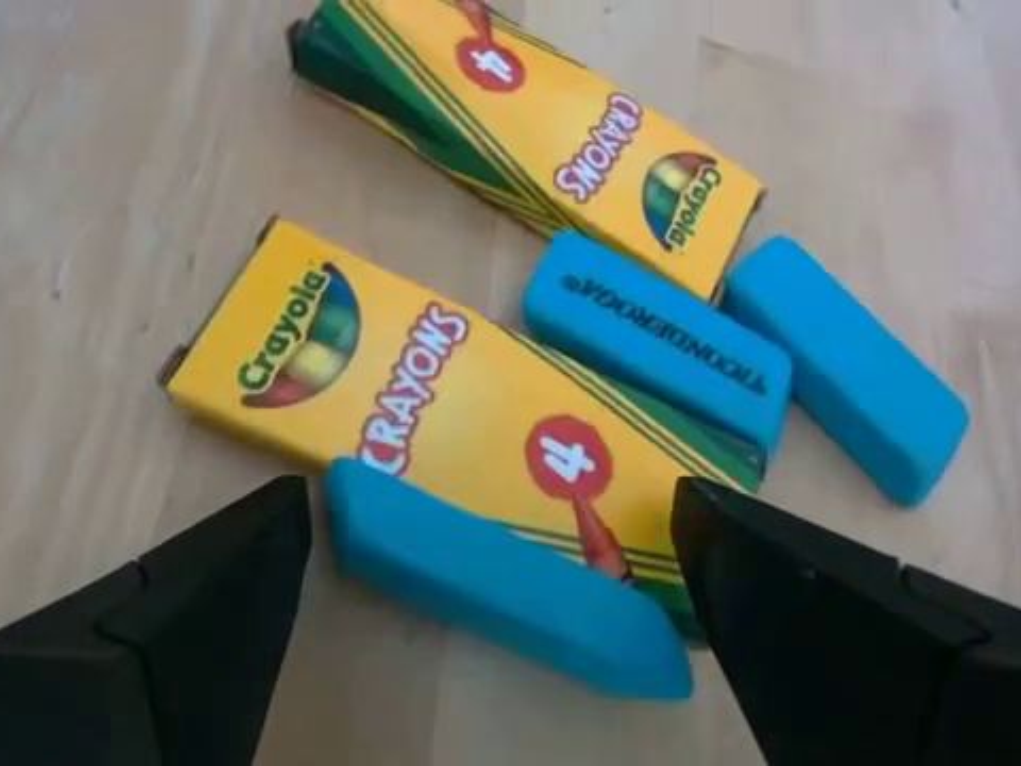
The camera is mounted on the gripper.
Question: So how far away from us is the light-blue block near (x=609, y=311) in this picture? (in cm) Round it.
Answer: I'd estimate 12 cm.

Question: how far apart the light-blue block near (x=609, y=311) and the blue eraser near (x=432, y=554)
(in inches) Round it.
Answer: About 2 in.

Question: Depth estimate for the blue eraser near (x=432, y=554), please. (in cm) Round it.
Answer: 10 cm, roughly.

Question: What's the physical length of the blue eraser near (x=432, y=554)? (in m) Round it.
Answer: My estimate is 0.06 m.

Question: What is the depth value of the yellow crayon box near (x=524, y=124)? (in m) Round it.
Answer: Looks like 0.13 m.

